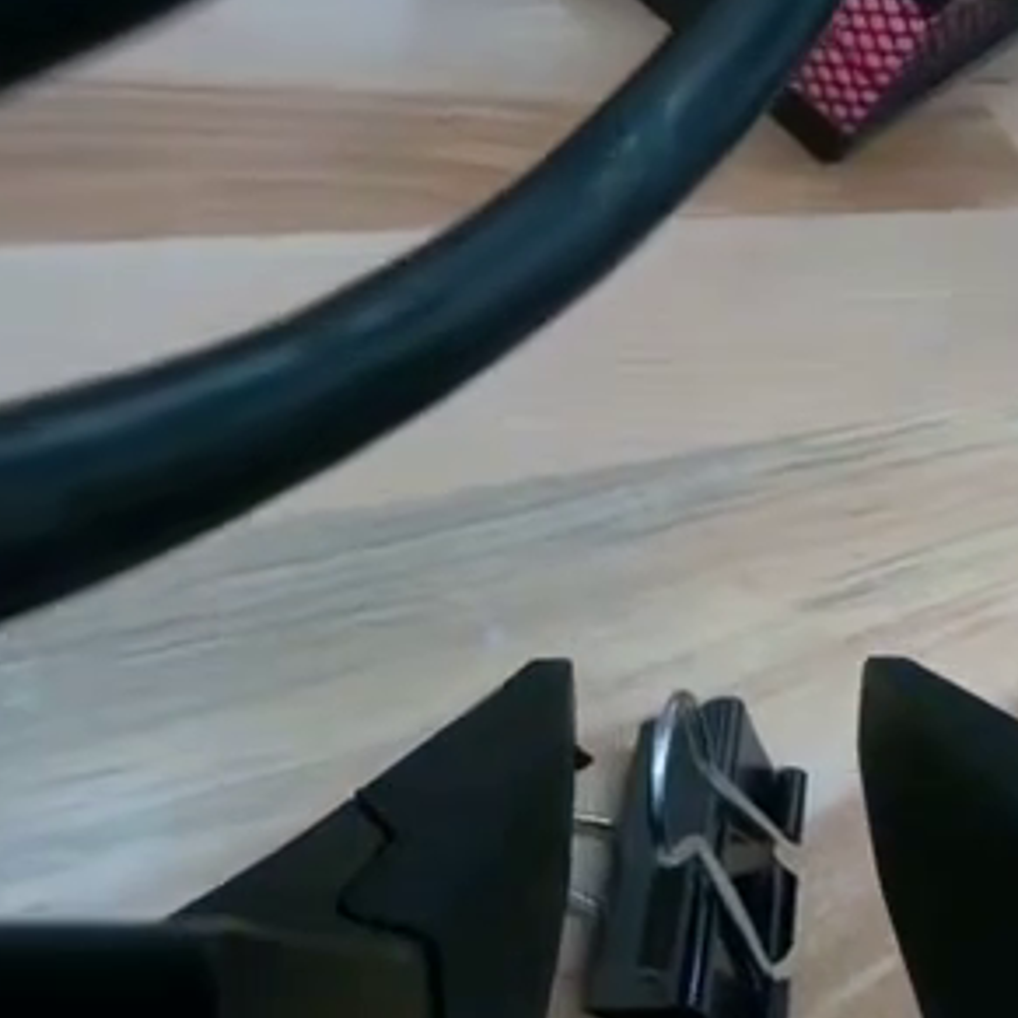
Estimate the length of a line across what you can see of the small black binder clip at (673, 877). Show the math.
Physical span: about 1.9 cm
Edge pixels: (606, 872), (794, 887)
Span in the image = sqrt((794 - 606)^2 + (887 - 872)^2) = 189 px
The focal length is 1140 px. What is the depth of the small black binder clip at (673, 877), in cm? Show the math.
Depth = focal length * physical span / span in the image = 1140 * 1.9 / 189 = 11.5 cm
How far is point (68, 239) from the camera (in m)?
0.137
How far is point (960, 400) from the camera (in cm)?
19.0
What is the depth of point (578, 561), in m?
0.142
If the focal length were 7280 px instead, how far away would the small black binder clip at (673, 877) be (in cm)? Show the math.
Depth = focal length * physical span / span in the image = 7280 * 1.9 / 189 = 73.2 cm
